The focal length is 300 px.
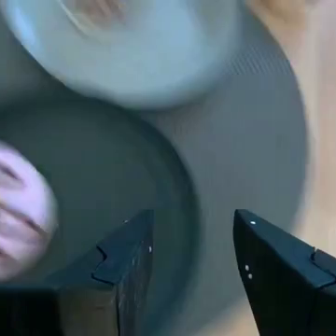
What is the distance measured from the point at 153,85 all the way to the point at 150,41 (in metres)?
0.046

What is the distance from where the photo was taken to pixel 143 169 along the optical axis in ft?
0.802

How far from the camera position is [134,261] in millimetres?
75

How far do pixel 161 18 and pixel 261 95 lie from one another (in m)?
0.122

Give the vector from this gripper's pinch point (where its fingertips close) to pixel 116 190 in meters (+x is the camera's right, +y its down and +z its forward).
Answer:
(-0.047, -0.003, 0.125)

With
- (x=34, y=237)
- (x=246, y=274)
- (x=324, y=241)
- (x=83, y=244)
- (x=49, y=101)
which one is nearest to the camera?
(x=246, y=274)

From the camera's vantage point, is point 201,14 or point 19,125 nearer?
point 19,125

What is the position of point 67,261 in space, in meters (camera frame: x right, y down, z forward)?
(-0.071, 0.067, 0.211)

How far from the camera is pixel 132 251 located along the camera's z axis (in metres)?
0.073

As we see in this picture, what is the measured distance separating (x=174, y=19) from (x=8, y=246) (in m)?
0.243

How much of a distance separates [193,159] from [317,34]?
21.9cm

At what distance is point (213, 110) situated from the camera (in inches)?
11.03

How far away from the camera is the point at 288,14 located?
13.35 inches

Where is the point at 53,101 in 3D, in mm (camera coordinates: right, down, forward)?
(-94, -54, 244)

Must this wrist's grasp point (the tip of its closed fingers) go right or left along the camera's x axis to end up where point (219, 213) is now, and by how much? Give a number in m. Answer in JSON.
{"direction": "right", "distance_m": 0.036}

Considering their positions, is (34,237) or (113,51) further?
(113,51)

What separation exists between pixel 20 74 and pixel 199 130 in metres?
0.157

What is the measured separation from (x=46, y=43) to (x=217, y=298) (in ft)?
0.817

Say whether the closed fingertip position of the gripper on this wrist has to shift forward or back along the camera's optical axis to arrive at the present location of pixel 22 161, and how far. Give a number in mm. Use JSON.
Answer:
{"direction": "forward", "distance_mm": 83}

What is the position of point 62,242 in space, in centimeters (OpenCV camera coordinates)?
(-7.6, 5.4, 21.4)

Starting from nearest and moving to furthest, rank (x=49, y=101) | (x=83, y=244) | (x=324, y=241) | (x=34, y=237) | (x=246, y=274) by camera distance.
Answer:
1. (x=246, y=274)
2. (x=34, y=237)
3. (x=83, y=244)
4. (x=49, y=101)
5. (x=324, y=241)

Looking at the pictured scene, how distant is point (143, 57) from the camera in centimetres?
27.0

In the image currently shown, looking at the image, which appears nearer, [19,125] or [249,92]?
[19,125]

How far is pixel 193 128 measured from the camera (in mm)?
270

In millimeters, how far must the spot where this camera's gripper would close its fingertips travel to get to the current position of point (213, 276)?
148

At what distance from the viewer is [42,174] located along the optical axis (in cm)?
22.3

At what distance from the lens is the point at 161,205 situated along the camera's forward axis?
0.782ft
